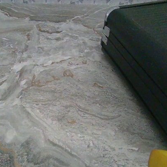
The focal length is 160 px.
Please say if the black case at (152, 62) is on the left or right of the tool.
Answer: My answer: right.
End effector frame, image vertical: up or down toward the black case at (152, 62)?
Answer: The gripper should go up.
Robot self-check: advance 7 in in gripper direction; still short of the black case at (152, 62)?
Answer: no
